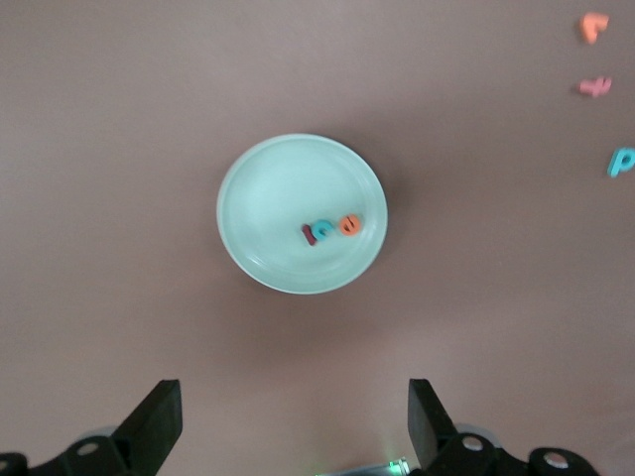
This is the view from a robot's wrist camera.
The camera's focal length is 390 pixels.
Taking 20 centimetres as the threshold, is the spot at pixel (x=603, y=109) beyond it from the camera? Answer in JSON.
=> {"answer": true}
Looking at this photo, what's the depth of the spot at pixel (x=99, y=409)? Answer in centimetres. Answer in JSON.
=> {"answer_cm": 59.0}
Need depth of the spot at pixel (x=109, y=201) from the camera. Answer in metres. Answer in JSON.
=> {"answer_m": 0.464}
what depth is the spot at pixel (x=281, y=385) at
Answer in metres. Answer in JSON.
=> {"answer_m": 0.578}
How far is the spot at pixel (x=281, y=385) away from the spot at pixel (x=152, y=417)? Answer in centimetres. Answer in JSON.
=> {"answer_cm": 48.2}
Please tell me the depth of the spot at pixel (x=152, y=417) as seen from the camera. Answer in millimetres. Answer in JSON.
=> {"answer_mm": 123}
